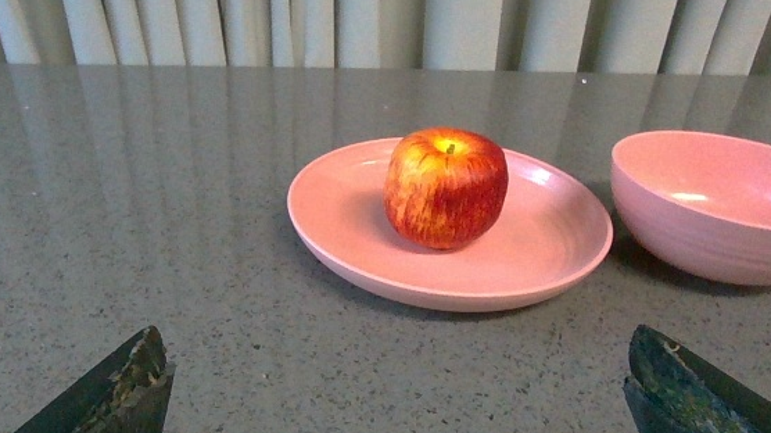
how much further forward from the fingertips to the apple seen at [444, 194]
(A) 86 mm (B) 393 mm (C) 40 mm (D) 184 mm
(D) 184 mm
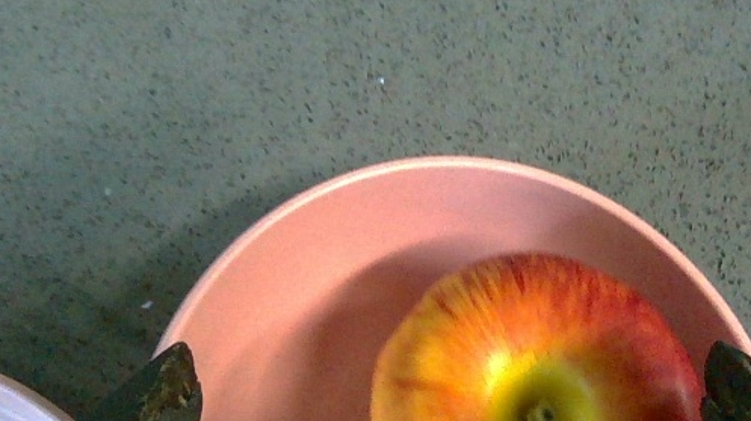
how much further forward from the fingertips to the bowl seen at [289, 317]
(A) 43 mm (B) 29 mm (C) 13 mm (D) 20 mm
(A) 43 mm
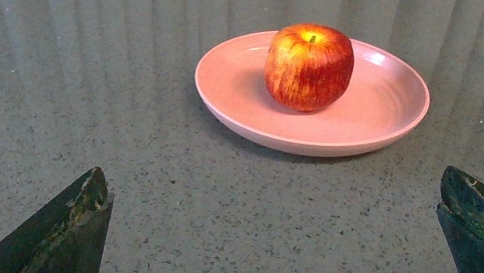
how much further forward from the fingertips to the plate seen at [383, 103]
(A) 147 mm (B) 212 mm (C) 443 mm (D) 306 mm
(B) 212 mm
